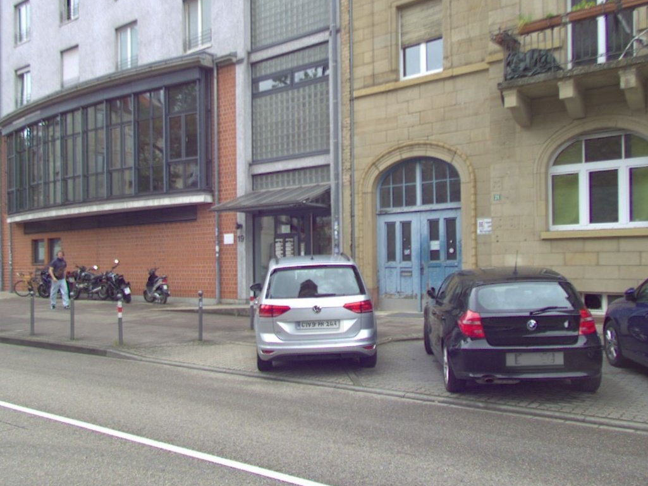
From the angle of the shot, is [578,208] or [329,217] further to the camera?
[329,217]

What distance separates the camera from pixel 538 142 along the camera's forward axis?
13.2m

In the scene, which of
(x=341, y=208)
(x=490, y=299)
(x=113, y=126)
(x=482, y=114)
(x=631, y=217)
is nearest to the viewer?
(x=490, y=299)

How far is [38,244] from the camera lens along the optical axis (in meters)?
25.2

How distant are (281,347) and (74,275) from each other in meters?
16.3

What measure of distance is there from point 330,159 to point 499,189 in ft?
16.1

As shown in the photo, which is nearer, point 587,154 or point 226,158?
point 587,154

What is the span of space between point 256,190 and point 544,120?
845cm

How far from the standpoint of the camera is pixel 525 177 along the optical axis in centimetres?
1336

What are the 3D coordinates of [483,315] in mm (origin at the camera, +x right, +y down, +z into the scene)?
(1753, 784, 7208)

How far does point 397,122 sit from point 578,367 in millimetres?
9583

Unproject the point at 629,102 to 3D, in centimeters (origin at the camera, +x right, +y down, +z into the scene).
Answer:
(555, -249, 1218)

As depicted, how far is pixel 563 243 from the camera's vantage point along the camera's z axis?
12.9 meters

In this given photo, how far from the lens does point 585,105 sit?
1260 cm

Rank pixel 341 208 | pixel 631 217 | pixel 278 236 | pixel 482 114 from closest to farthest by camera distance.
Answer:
pixel 631 217, pixel 482 114, pixel 341 208, pixel 278 236

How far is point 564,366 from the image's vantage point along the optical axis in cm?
692

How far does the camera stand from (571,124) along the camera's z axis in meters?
12.9

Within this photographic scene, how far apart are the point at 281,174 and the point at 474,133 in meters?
5.85

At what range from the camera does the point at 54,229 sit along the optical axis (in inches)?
960

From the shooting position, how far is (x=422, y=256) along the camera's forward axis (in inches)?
607

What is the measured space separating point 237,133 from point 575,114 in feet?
31.1

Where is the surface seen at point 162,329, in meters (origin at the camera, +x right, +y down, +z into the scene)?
(-3.65, 1.90, 13.92)

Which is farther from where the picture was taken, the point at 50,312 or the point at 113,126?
the point at 113,126
